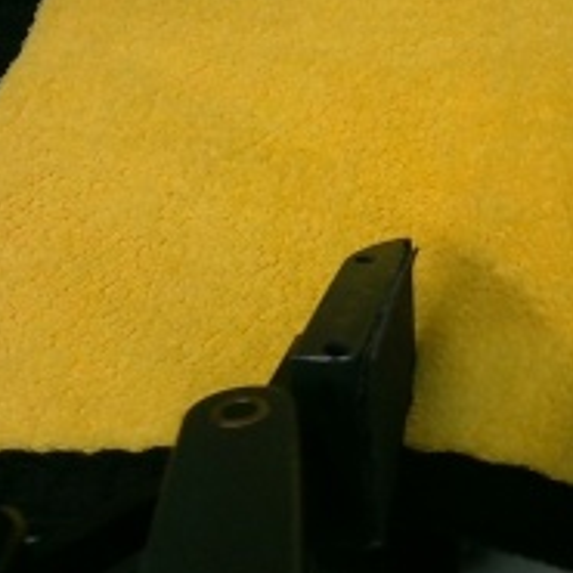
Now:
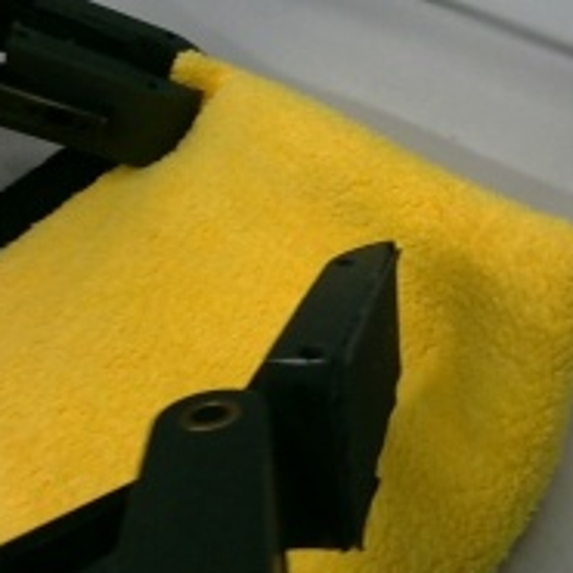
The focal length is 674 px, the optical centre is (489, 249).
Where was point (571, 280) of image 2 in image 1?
moved
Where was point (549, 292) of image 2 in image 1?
moved
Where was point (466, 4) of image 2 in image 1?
out of view
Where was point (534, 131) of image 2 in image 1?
out of view
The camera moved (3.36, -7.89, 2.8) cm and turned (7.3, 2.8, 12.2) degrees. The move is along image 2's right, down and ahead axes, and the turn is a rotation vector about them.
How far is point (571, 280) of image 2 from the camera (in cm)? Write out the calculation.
Match in image 1: it moved, so can't triangulate
Depth by eye ≈ 9.1 cm
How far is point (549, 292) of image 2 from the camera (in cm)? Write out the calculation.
Match in image 1: it moved, so can't triangulate
Depth by eye ≈ 9.1 cm
